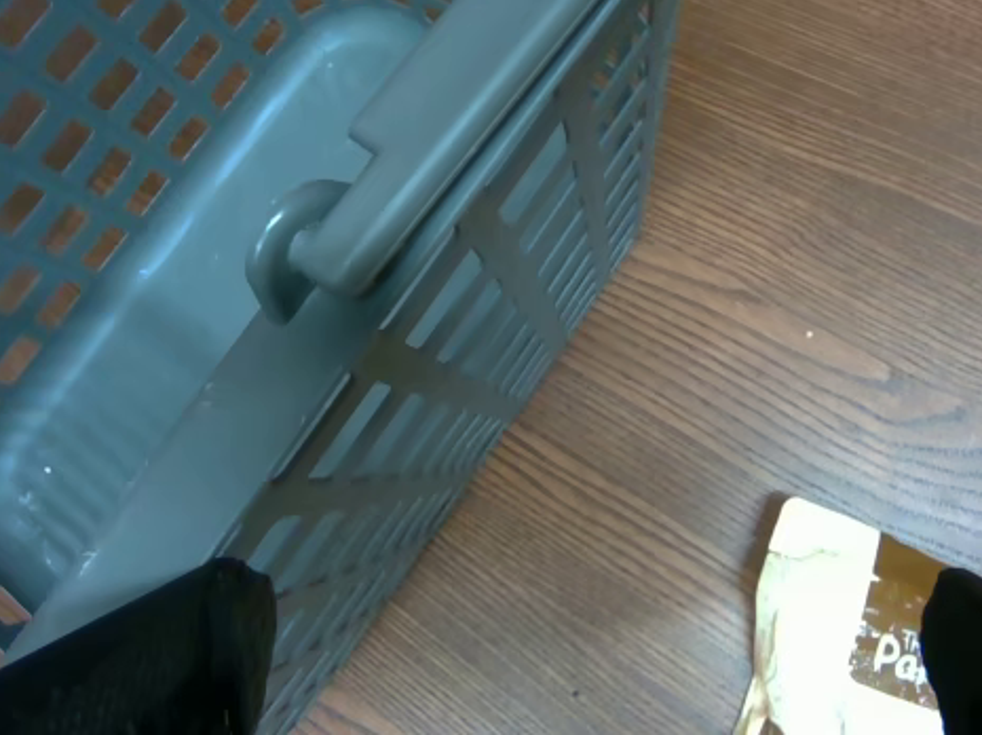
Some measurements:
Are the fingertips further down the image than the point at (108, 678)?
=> no
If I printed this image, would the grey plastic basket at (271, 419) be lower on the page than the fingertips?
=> no
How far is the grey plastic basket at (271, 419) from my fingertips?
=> 6.1 cm
